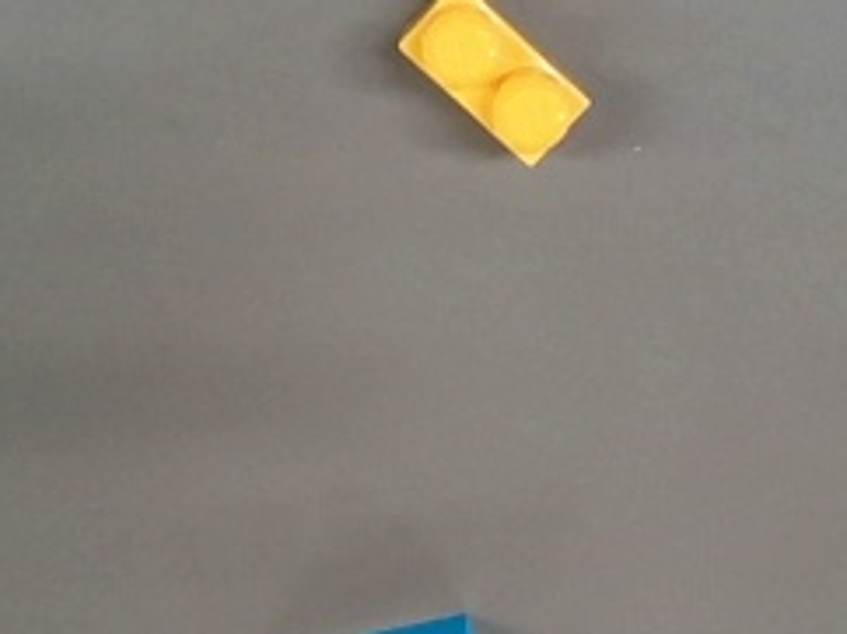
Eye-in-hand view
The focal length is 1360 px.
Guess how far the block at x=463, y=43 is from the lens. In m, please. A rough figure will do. ~0.45 metres
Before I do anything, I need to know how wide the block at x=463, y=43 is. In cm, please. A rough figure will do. ~3 centimetres
